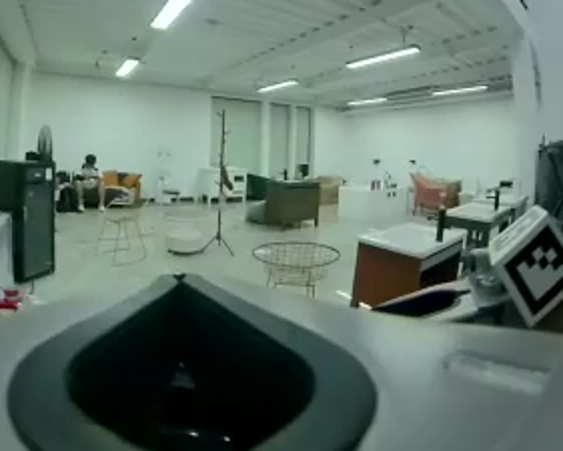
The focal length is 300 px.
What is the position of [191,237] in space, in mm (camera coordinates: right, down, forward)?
(-1023, 169, 3497)

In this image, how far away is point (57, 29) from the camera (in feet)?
8.758

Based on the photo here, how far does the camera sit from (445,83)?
5.689 meters

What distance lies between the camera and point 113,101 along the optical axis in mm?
4131

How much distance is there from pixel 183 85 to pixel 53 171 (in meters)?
3.320

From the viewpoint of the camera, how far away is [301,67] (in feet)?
16.426

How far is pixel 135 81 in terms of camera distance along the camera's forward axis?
4.234 meters

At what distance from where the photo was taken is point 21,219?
189.7cm

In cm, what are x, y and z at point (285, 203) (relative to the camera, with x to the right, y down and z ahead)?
(7.0, -35.0, 508.4)

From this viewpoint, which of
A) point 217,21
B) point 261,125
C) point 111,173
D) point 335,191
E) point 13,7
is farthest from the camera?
point 335,191

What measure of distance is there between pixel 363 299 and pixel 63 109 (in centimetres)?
489.5

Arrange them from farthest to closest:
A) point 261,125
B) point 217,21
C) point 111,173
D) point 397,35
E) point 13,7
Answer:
point 261,125, point 111,173, point 397,35, point 217,21, point 13,7

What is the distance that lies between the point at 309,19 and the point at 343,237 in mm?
3121

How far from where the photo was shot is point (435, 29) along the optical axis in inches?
143.95

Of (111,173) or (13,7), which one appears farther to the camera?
(111,173)

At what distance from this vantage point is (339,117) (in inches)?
232.18

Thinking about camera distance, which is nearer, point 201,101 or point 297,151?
point 201,101

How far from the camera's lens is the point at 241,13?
9.862ft

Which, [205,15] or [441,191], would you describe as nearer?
[205,15]

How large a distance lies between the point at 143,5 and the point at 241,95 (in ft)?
9.139

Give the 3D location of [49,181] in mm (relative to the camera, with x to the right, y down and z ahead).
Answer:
(-1973, -277, 2092)

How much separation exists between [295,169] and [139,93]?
3214 millimetres

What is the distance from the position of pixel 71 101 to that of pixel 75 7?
1.975m
